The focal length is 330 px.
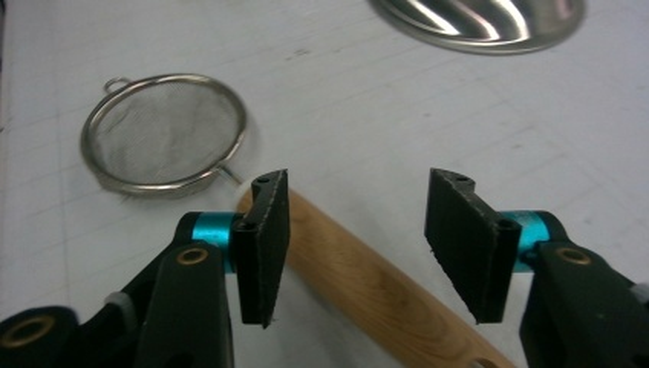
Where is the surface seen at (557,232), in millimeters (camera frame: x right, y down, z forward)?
(48, 10, 68)

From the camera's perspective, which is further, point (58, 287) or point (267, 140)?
point (267, 140)

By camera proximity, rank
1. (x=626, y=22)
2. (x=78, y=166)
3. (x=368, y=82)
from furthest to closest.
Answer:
(x=626, y=22) → (x=368, y=82) → (x=78, y=166)

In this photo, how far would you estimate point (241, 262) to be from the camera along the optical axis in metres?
0.069

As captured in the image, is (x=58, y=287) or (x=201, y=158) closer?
(x=58, y=287)

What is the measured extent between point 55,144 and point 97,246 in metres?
0.067

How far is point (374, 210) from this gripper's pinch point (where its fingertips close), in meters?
0.032

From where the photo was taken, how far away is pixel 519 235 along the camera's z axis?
0.064 m

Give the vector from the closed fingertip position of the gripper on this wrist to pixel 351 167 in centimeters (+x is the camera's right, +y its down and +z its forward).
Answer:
(0.4, -1.4, 4.1)

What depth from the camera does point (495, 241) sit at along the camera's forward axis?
0.213 ft

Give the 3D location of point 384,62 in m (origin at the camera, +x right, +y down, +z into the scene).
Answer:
(0.036, -0.071, 0.194)

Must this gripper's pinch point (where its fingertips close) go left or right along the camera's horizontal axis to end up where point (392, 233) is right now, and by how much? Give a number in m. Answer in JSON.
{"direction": "right", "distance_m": 0.019}

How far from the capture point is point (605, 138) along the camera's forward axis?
160mm

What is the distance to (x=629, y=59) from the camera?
0.631 ft

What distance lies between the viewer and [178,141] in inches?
6.42

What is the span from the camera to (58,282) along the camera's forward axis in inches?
4.98

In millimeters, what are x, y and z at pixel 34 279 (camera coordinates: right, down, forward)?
(-111, 37, 127)

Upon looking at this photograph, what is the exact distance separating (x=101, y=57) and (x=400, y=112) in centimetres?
18.1

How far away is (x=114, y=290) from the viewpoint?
125mm

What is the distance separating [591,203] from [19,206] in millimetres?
248

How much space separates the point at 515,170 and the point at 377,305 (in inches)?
3.62

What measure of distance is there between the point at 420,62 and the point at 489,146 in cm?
6.7

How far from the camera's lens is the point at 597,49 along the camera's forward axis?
197 mm

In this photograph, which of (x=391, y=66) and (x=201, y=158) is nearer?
(x=201, y=158)

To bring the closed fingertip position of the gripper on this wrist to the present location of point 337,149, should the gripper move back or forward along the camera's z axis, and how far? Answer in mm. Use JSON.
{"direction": "forward", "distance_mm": 47}

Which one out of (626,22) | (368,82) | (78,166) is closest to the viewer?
(78,166)

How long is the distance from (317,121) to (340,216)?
0.179ft
